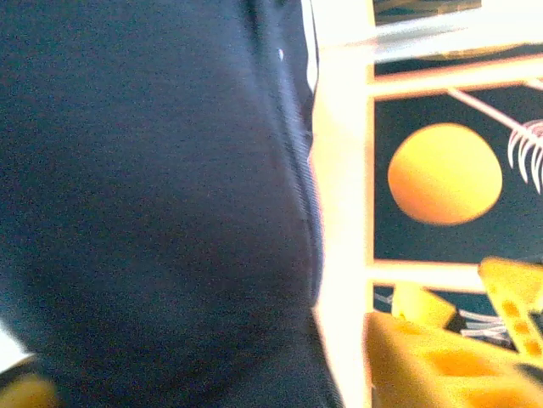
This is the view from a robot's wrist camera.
(1) How far is point <199, 136> from me, looking through this camera? Report lengths in cm.
Solution: About 6.9 centimeters.
(2) How far from the camera would you say point <149, 42> is? Report lengths in cm.
Solution: About 6.5 centimeters.
(3) Estimate the distance between the camera and point <46, 327>. Report lengths in cm.
Solution: About 6.1 centimeters.
(4) What is the true 3D distance from point <199, 136> to point <149, 42>? Report lengths in cm.
Solution: About 2.0 centimeters.
(5) 4 centimeters — is point <220, 184> closer than that to the camera?
Solution: No.
(6) ok so point <360, 77> and point <180, 53>, which one is further away from the camera in this shot
Solution: Point <360, 77>.
(7) What's the z-distance of point <205, 211> from the camera? Report lengths in cm.
Solution: About 6.9 centimeters.
(8) Between point <180, 53> and point <205, 211>, how far is it? Report lengths in cm.
Solution: About 3.2 centimeters.
